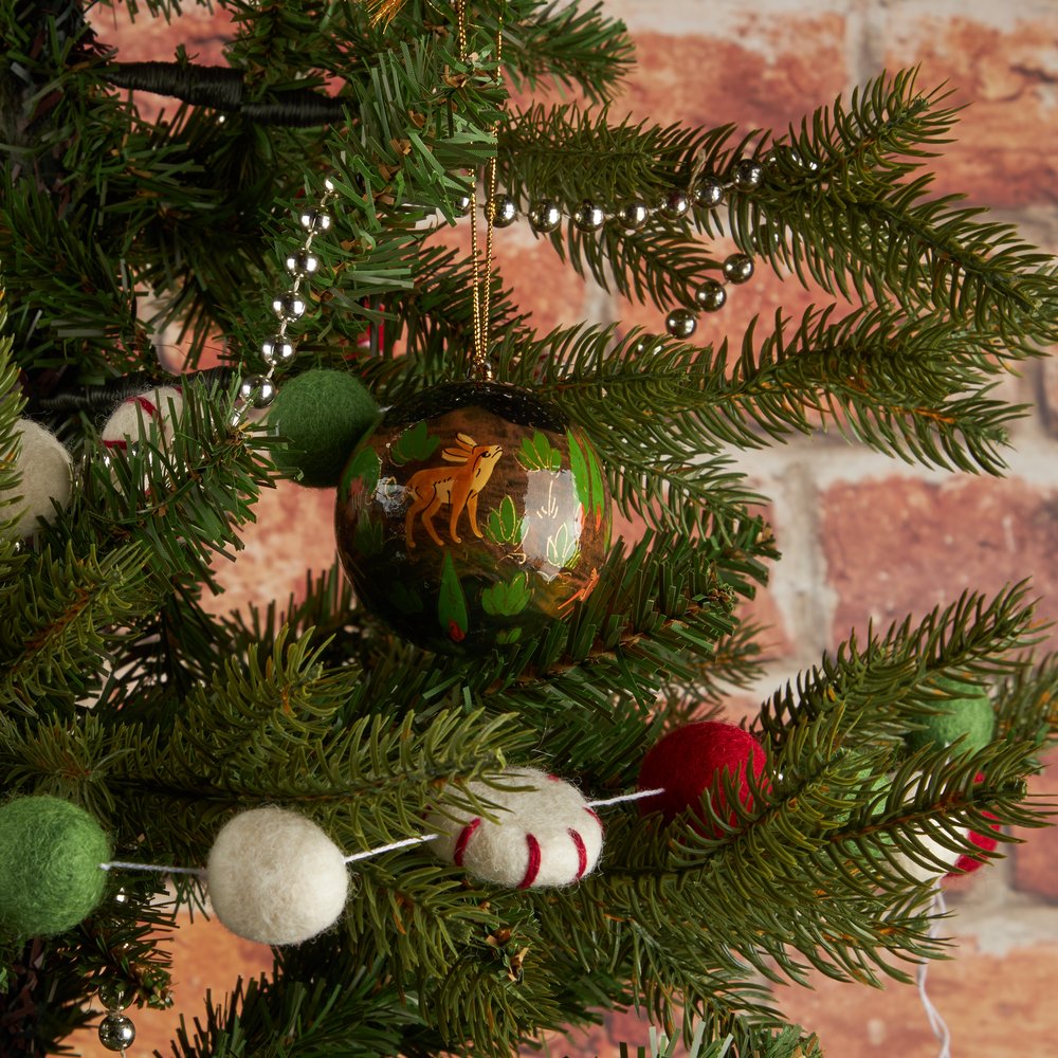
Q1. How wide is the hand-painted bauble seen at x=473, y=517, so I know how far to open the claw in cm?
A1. Around 5.4 cm.

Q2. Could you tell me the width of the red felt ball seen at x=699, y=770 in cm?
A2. Around 2.7 cm.

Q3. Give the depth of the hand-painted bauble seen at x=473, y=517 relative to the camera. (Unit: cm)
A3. Around 37.2 cm.

